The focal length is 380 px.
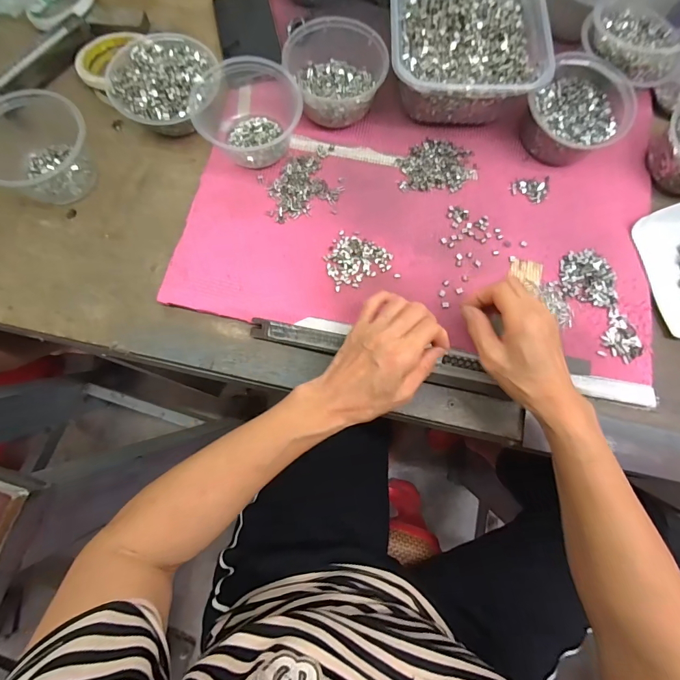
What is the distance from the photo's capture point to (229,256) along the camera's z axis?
1.362 ft

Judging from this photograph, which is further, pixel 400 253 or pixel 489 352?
pixel 400 253

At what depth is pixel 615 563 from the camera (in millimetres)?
292

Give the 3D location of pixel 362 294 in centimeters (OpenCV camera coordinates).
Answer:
(2.4, -4.9, 41.0)

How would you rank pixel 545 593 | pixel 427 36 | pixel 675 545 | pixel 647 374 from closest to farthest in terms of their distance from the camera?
pixel 647 374 → pixel 427 36 → pixel 545 593 → pixel 675 545

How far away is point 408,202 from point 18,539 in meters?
0.577

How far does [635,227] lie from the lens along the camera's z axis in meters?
0.437

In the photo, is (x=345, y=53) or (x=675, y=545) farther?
(x=675, y=545)

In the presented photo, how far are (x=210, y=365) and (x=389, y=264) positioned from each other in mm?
220

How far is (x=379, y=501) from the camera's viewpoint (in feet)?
1.867

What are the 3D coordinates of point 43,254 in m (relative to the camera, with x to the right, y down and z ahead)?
(-0.324, -0.093, 0.414)

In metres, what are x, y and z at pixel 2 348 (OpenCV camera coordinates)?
(-0.566, 0.014, 0.636)

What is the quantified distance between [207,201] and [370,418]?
30.4 cm

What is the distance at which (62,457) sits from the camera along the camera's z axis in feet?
3.099

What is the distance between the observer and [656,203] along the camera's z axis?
1.568 ft

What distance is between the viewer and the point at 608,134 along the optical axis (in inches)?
16.32

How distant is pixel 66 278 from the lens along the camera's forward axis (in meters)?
0.409

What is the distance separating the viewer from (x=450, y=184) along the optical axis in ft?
1.456

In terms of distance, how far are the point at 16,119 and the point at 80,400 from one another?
69.8 centimetres

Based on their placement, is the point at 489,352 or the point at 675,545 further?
the point at 675,545

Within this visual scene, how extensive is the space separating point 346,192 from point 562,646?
613 mm

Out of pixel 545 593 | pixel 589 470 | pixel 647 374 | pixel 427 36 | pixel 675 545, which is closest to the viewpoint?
pixel 589 470

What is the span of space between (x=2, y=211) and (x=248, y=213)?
10.57 inches
